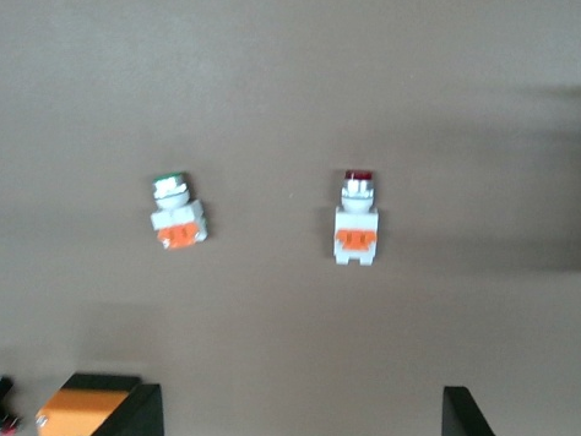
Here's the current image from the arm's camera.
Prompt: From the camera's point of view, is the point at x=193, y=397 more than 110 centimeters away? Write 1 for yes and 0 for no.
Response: 0

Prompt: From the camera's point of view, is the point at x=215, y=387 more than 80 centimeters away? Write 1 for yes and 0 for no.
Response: 0

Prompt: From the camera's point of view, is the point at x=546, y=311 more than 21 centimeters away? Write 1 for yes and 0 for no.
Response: 1

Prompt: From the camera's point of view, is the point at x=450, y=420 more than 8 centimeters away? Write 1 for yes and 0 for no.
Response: 1

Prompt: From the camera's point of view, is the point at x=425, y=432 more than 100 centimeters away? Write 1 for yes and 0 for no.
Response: 0

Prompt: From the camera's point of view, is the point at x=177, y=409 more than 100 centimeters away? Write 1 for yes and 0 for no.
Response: 0

